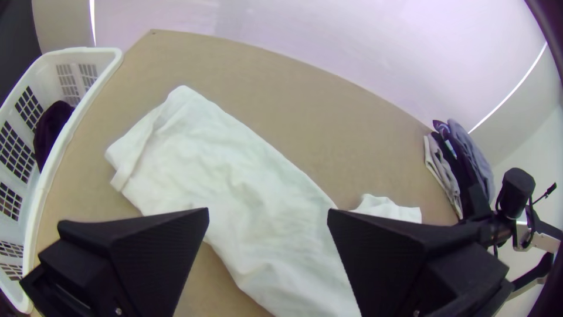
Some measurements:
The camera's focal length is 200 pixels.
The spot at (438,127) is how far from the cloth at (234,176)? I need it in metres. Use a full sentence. A string stretched from the cloth at (234,176) to the spot at (438,127) would measure 0.638 m.
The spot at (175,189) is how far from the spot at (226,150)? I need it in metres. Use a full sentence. A string stretched from the spot at (226,150) to the spot at (175,189) would measure 0.091 m.
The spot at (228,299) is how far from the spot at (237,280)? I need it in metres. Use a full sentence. A string stretched from the spot at (237,280) to the spot at (228,299) would measure 0.037 m.
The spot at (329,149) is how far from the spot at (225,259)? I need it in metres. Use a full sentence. A string stretched from the spot at (225,259) to the spot at (329,149) would measure 0.254 m.
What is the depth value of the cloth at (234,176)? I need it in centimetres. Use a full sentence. In this image, the depth of the cloth at (234,176) is roughly 26.8 cm.
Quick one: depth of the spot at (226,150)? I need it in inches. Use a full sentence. The camera is separated from the spot at (226,150) by 11.1 in.
